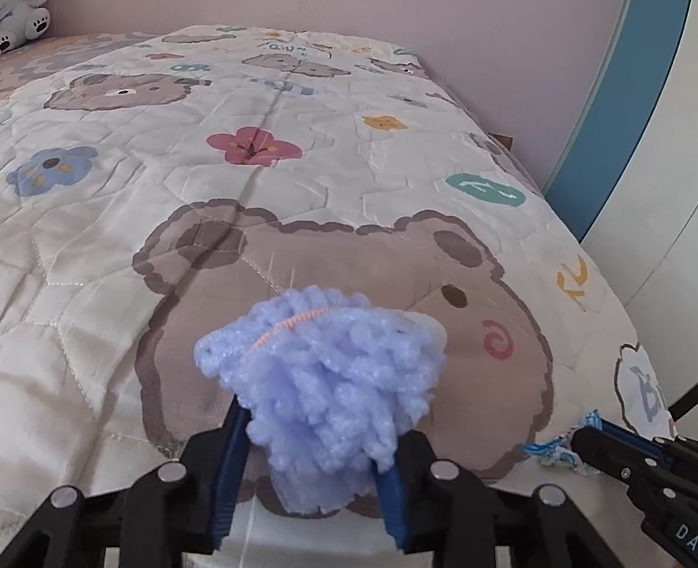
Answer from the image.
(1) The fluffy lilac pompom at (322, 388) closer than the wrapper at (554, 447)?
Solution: yes
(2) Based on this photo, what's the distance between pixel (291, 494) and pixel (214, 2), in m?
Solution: Just about 1.605 m.
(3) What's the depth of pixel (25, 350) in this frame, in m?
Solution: Depth: 0.109 m.
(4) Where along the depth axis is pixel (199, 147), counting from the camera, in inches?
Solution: Close to 11.0 in.
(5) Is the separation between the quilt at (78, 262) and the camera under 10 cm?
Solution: no
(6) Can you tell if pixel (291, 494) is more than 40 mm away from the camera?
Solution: yes
